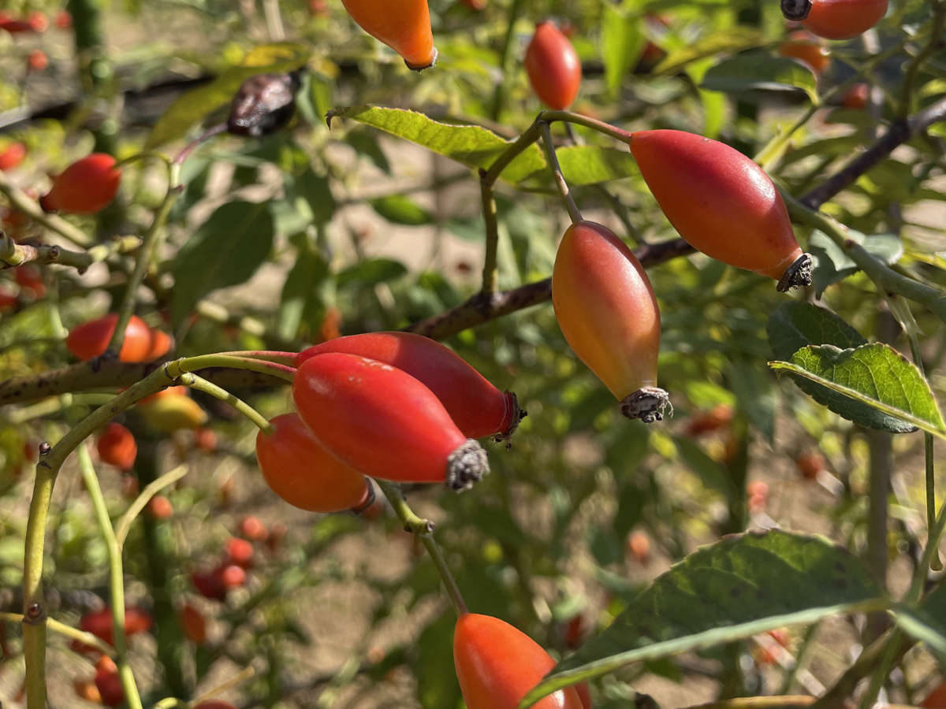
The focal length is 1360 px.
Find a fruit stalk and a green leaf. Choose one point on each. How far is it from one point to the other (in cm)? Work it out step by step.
Fruit stalk: at (425, 540), depth ≈ 16.6 cm
Green leaf: at (493, 146), depth ≈ 17.8 cm
Gap across the image ≈ 5.1 cm
Depth gap = 17.8 - 16.6 = 1.2 cm
Total distance = √(gap across the image² + depth gap²) = √(5.1² + 1.2²) = 5.2 cm
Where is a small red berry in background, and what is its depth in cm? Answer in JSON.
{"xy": [553, 66], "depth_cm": 23.5}
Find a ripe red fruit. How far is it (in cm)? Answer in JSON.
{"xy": [437, 377], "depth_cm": 15.9}
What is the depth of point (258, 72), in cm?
24.4
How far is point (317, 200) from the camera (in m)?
0.254
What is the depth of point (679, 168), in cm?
16.3
